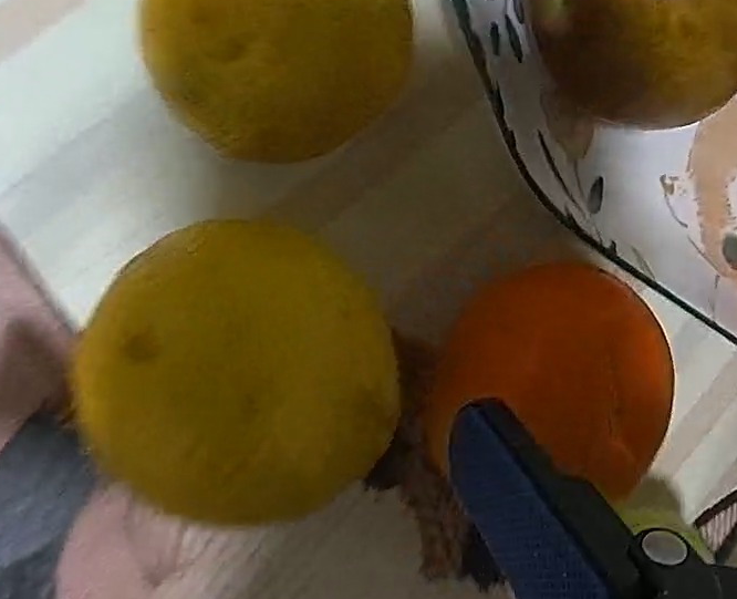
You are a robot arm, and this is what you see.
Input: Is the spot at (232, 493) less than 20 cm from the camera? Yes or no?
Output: yes
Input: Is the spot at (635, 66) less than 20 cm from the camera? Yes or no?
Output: yes
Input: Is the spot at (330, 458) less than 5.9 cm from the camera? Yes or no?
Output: no
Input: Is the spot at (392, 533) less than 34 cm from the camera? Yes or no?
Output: yes
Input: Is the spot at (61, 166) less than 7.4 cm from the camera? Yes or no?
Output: no
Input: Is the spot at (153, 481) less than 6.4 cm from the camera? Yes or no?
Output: no
